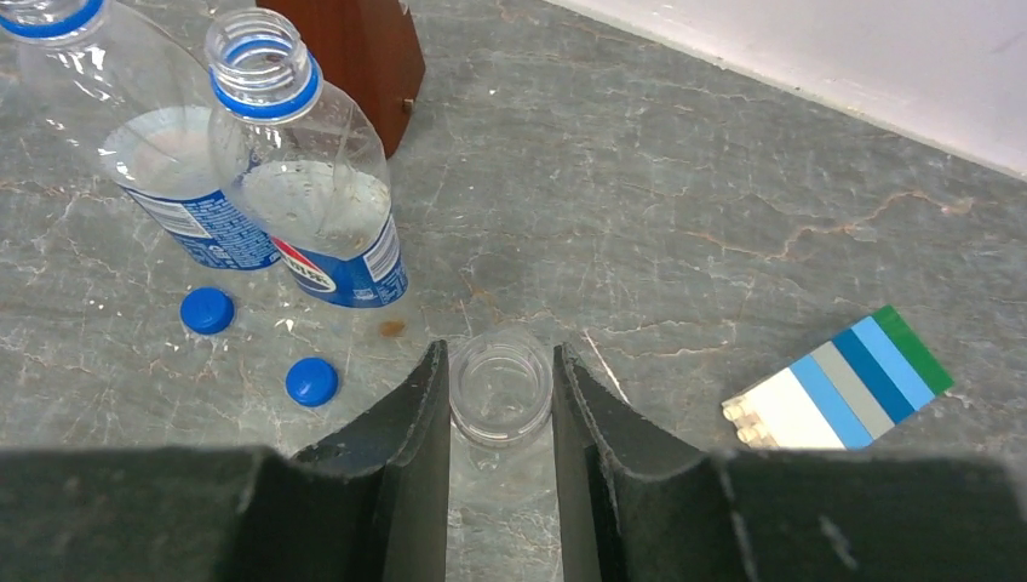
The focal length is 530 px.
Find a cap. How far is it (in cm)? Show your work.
Position in the image: (205, 312)
Edges: (186, 297), (228, 324)
Apparent size = √((228 - 186)² + (324 - 297)²) = 50 px
True size ≈ 3.2 cm
Depth = focal length × true size / apparent size = 530 × 3.2 / 50 = 33.9 cm
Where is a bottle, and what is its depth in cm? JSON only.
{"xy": [115, 81], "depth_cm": 17.9}
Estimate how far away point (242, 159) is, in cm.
17.2
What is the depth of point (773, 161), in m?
0.438
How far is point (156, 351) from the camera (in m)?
0.338
